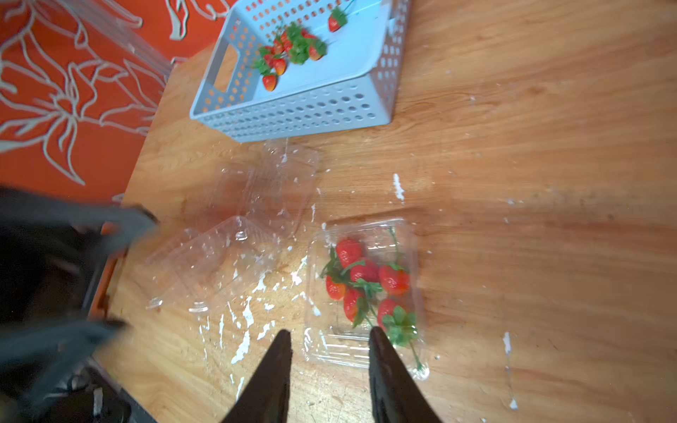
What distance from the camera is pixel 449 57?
245mm

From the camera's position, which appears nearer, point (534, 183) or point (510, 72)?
point (534, 183)

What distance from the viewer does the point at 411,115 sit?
24.8 cm

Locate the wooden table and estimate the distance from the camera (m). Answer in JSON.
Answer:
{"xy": [531, 128], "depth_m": 0.190}

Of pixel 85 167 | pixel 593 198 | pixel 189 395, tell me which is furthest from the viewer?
pixel 85 167

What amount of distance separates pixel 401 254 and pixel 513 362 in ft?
0.321

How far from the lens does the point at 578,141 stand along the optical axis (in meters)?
0.172

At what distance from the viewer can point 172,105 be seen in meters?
0.609

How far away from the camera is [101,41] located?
0.621 meters

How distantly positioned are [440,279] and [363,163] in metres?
0.133

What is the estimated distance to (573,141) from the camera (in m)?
0.174

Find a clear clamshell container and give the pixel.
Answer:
(412,249)

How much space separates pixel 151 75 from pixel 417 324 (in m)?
0.934

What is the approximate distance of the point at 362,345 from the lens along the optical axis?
8.12 inches

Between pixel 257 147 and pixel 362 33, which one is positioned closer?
pixel 362 33

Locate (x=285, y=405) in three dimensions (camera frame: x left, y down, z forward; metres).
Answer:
(0.016, 0.066, 0.084)

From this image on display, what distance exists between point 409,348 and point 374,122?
7.97 inches

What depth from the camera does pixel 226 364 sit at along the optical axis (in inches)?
10.83

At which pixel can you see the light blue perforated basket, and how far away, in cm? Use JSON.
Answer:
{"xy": [293, 120], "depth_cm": 28.9}

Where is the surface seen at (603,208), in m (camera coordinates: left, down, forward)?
(-0.179, 0.001, 0.156)
